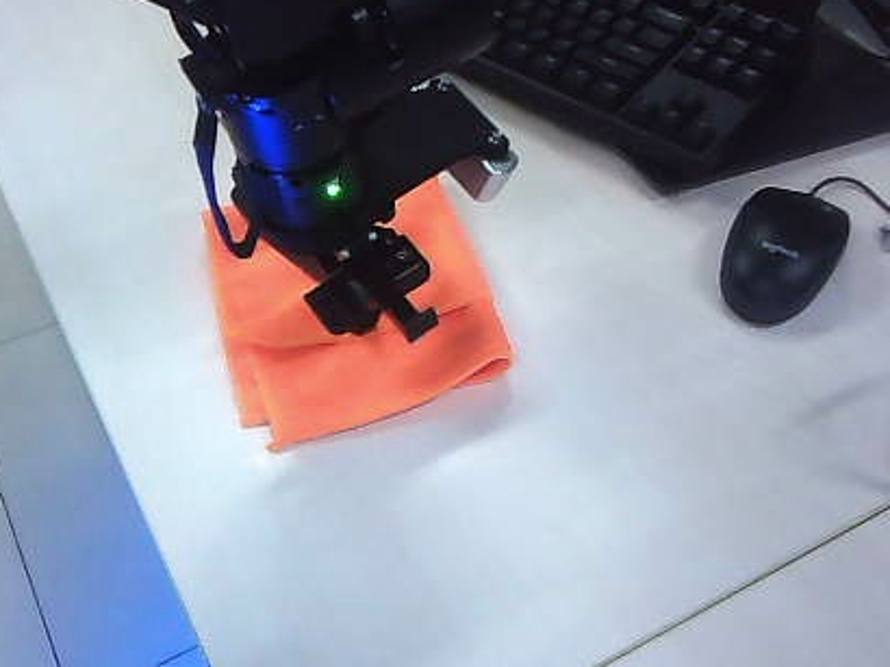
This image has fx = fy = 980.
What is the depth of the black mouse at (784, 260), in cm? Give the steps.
True size ≈ 5.9 cm
Opposite edges: (730, 233), (825, 281)
Size in the image = √((825 - 730)² + (281 - 233)²) = 106 px
Depth = focal length · true size / size in the image = 980 · 5.9 / 106 = 54.5 cm
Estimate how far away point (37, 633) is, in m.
1.326
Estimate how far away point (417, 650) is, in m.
0.451
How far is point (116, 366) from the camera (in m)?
0.556
